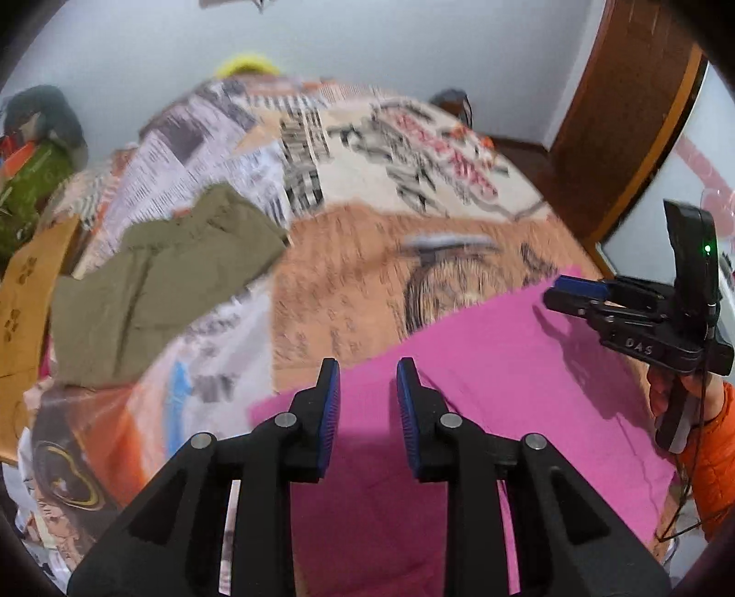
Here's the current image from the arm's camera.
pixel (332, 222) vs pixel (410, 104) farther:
Pixel (410, 104)
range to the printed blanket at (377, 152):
374 mm
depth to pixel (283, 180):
295 mm
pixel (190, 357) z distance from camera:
181 mm
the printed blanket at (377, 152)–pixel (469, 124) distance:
1244 mm
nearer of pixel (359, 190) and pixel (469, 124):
Pixel (359, 190)
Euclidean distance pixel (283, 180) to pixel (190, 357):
217 mm
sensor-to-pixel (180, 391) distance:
156 mm
